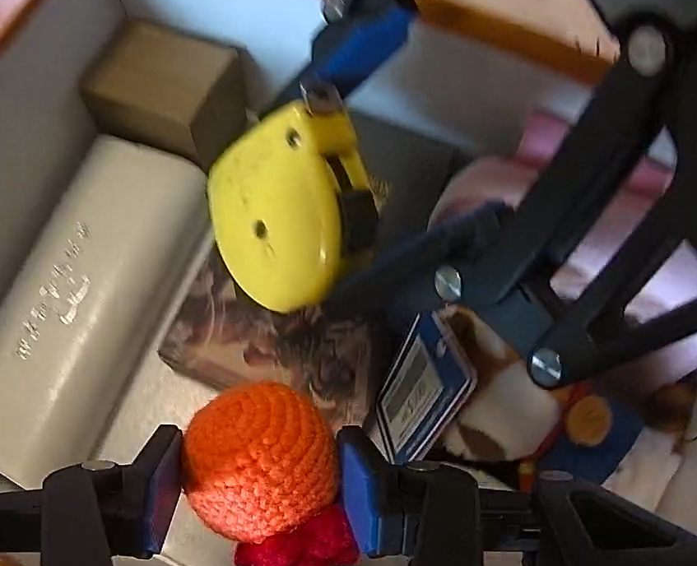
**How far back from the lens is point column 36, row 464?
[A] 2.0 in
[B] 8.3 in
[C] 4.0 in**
B

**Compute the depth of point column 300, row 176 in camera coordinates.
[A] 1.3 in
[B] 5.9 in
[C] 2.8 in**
B

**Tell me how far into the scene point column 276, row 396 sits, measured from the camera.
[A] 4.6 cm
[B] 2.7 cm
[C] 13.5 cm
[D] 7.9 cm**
C

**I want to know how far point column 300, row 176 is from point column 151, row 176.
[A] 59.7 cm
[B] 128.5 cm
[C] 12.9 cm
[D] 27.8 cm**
C

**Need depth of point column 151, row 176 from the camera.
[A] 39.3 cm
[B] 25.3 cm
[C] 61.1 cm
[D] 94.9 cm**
B

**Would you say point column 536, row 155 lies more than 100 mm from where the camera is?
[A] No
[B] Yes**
B

